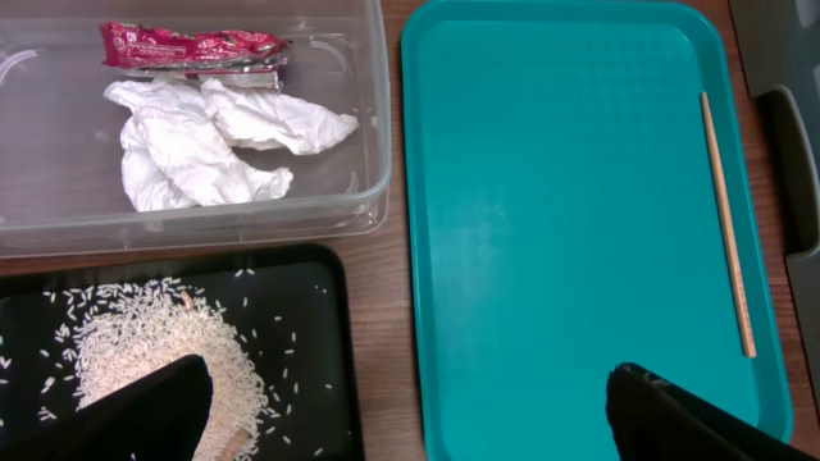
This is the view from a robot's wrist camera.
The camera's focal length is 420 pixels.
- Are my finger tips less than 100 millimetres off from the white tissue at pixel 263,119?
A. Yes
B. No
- B. No
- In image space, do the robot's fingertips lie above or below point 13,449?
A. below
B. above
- B. above
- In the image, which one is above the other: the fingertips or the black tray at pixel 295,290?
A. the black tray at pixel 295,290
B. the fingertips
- A. the black tray at pixel 295,290
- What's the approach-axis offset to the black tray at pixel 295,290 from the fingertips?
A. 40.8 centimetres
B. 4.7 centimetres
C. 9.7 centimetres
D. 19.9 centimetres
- D. 19.9 centimetres
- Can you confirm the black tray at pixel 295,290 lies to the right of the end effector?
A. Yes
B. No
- B. No
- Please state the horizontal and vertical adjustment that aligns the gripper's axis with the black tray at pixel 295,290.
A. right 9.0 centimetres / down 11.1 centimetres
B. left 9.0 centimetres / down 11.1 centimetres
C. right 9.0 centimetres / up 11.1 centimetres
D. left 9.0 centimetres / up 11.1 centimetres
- B. left 9.0 centimetres / down 11.1 centimetres
